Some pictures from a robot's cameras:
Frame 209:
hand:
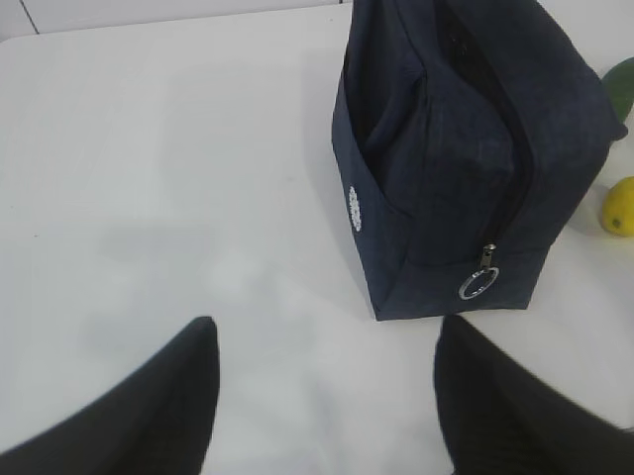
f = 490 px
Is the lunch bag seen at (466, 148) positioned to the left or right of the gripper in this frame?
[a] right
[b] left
a
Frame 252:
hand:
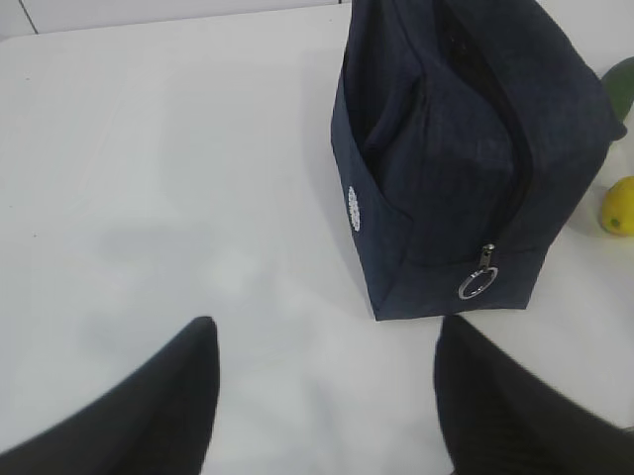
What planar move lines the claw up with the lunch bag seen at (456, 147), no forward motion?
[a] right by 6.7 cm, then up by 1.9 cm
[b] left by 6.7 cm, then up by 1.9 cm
a
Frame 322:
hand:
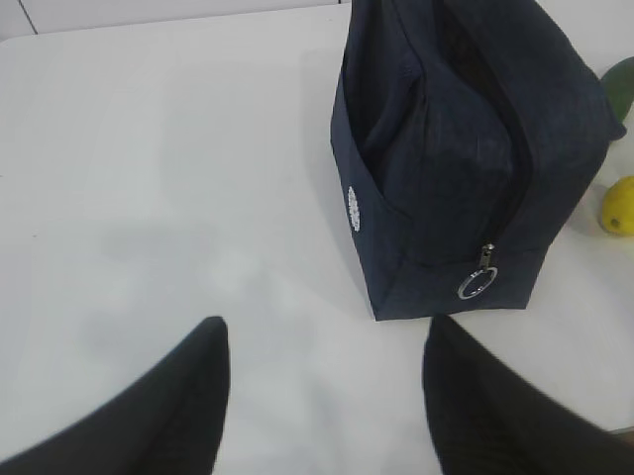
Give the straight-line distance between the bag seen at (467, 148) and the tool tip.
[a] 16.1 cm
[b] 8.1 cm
a
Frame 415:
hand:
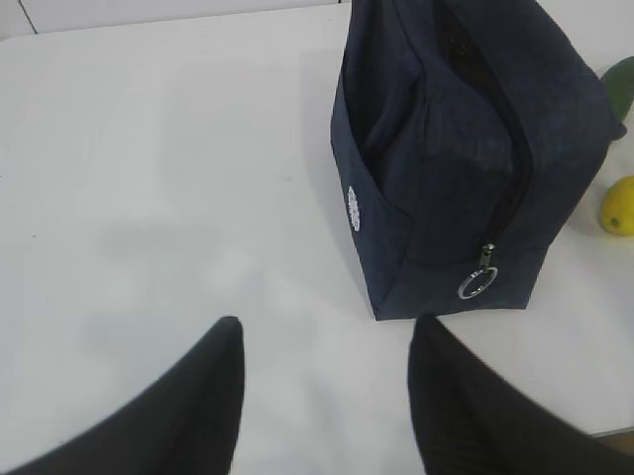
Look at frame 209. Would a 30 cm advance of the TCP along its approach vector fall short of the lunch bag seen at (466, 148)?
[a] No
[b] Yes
a
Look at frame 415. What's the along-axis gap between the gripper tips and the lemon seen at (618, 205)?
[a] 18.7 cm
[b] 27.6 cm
b
